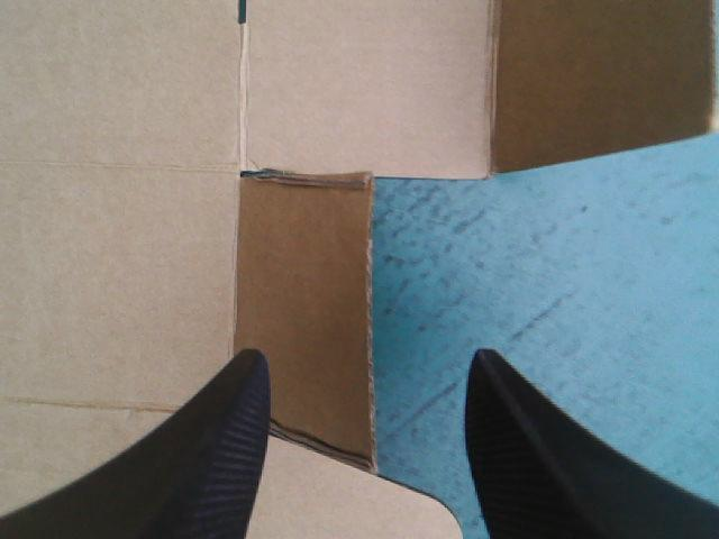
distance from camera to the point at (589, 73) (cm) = 16.5
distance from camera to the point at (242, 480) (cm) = 10.0
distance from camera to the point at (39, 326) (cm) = 23.3
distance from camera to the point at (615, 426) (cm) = 22.2
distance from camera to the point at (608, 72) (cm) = 15.6
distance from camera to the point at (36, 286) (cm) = 23.3
